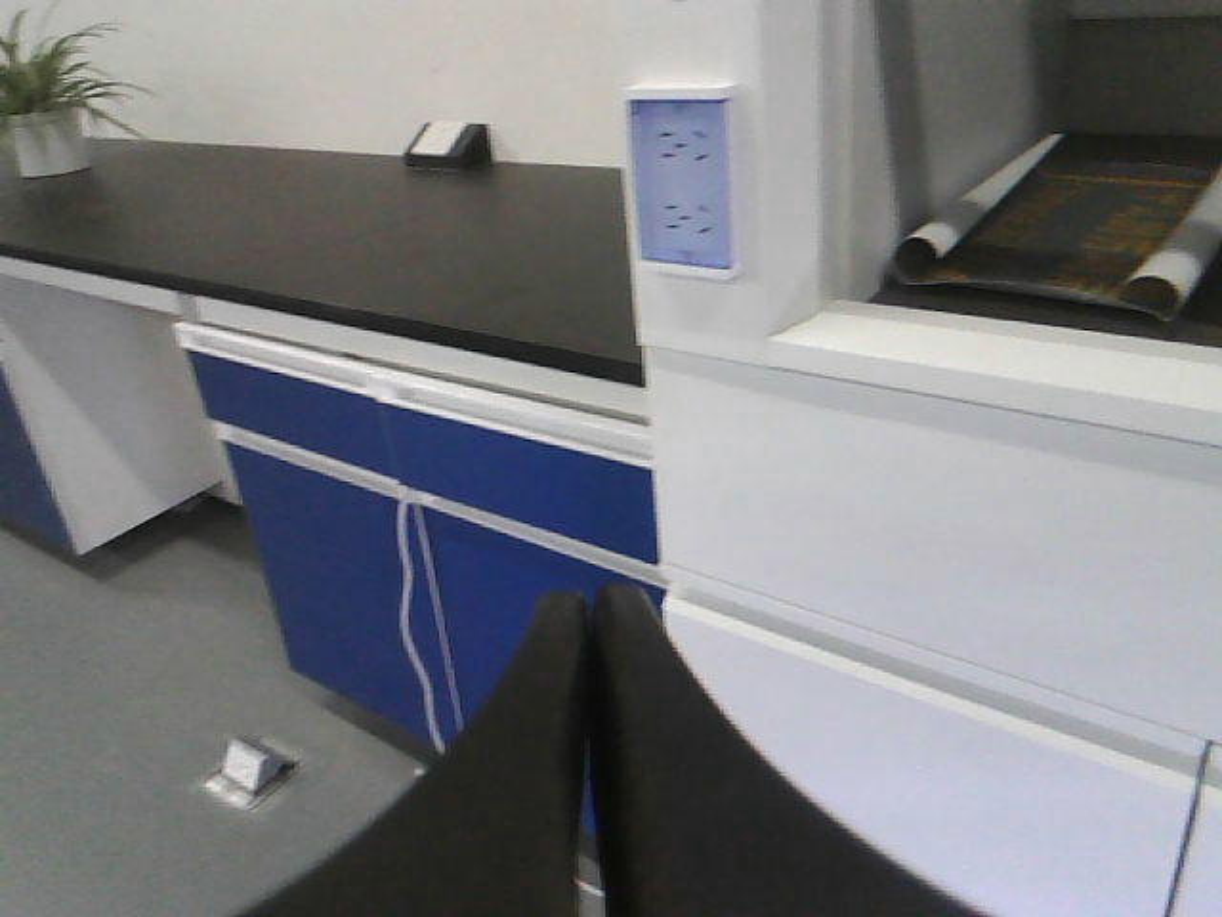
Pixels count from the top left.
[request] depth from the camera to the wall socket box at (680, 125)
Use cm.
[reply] 55.8
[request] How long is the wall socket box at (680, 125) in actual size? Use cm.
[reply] 11.3
